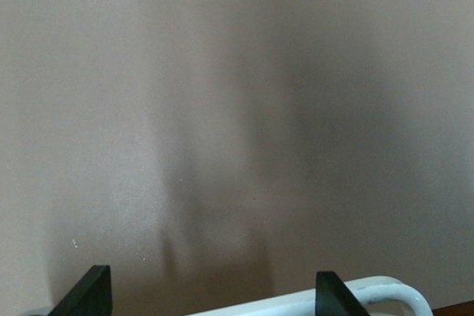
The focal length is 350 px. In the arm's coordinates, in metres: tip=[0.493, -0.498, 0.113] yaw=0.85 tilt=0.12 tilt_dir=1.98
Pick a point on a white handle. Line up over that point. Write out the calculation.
White handle: pixel (261, 313)
Where the gripper would land: (217, 222)
Offset right in the image: about 0.020 m
Offset up in the image: about -0.010 m
Image right, in the arm's axes = (cos(yaw), sin(yaw)) = (cos(0.85), sin(0.85)) = (0.660, 0.751)
Image up, in the arm's axes = (-sin(yaw), cos(yaw)) = (-0.751, 0.660)
Move = offset right * image right + offset up * image up = 0.020 * (0.660, 0.751) + (-0.010) * (-0.751, 0.660) = (0.021, 0.008) m
New position = tip + move = (0.493, -0.498) + (0.021, 0.008) = (0.514, -0.490) m
Distance to move = sqrt(0.021^2 + 0.008^2) = 0.022 m
Lined up before moving (within 0.02 m)? 0.022 >= 0.02, so no
